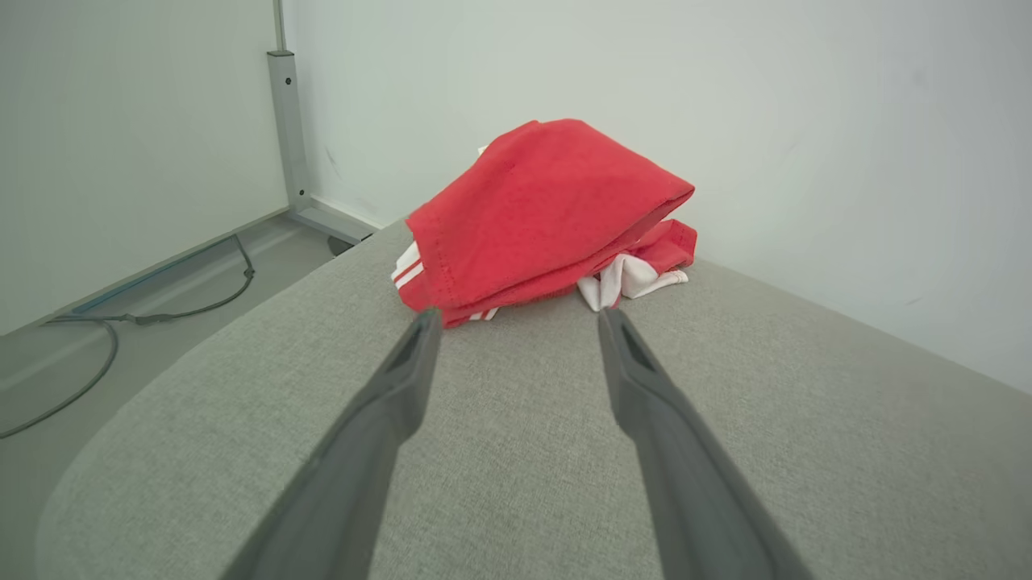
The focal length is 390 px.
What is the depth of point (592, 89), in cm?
55.8
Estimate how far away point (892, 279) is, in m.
0.525
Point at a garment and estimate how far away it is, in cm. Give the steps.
Position in the image: (560, 200)
Edge pixels: (516, 128), (558, 294)
Span in the image = √((558 - 516)² + (294 - 128)²) = 171 px
Actual span ≈ 11.8 cm
Depth = focal length · actual span / span in the image = 390 · 11.8 / 171 = 26.9 cm
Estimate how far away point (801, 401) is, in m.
0.274
